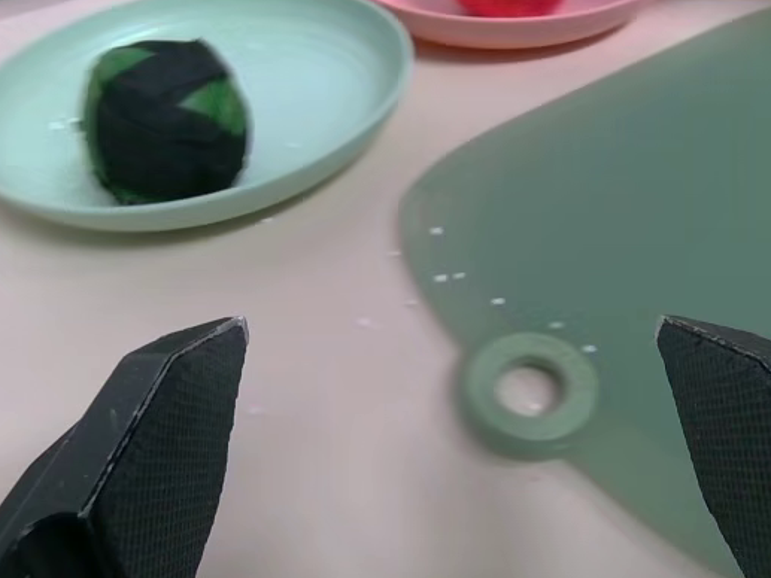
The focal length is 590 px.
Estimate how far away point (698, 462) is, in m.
0.089
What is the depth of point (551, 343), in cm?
16.6
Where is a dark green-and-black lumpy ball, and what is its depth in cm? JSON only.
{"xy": [164, 116], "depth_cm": 20.2}
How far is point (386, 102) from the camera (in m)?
0.241
